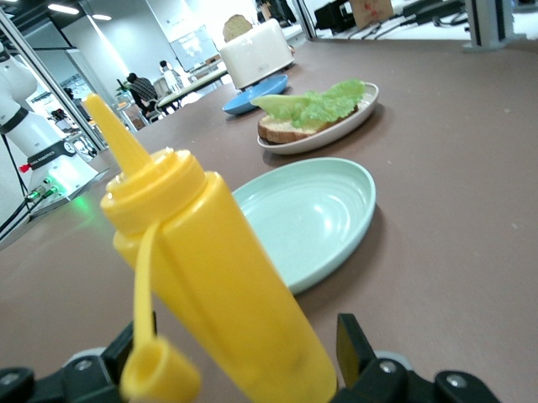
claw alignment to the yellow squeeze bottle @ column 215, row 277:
Left 0.9 cm, up 3.9 cm
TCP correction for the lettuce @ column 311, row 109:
Right 7.1 cm, up 15.7 cm
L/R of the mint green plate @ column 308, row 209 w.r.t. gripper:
Right
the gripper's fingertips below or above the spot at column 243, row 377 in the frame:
Above
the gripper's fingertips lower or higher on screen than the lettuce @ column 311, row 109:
Lower
